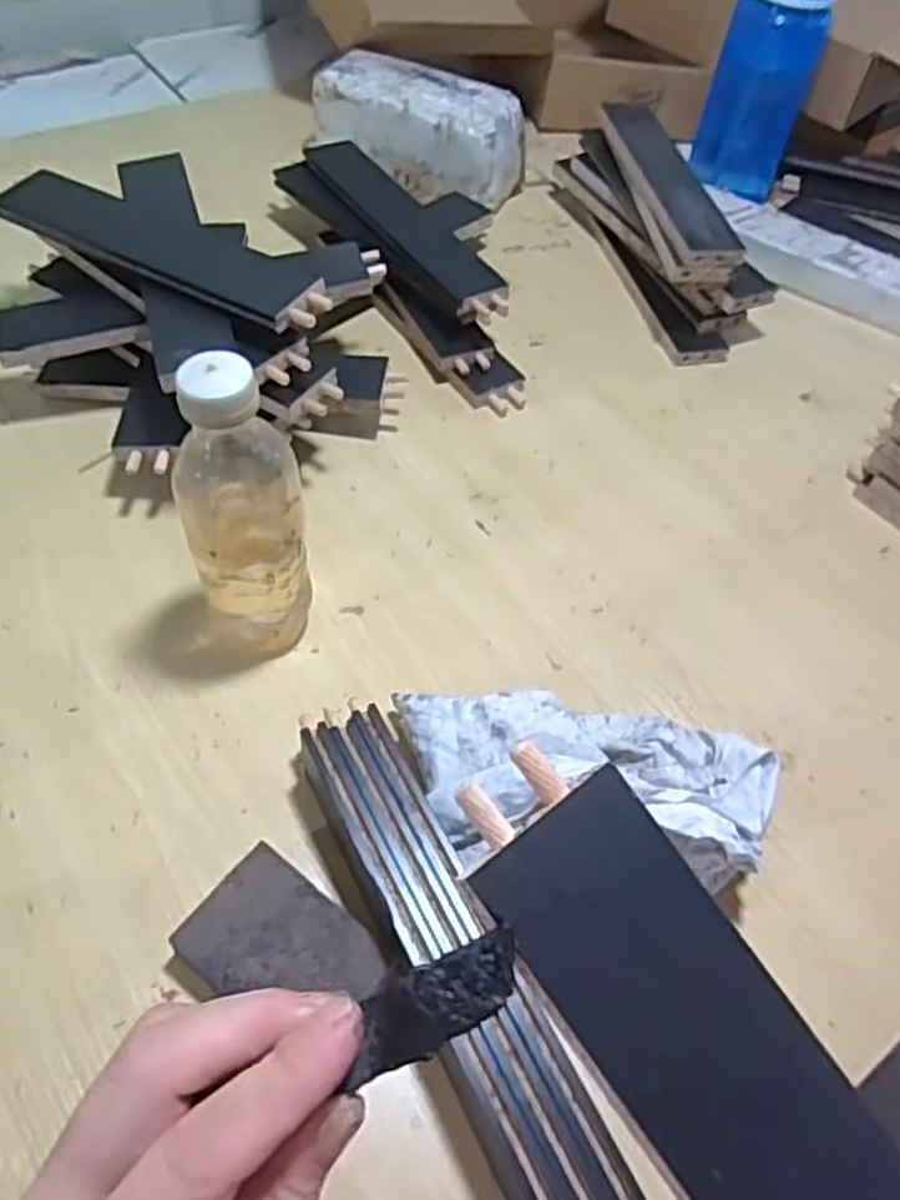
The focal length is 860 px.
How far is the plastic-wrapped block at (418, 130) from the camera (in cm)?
95.1
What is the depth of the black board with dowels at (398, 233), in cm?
80.8
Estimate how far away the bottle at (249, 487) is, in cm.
51.7
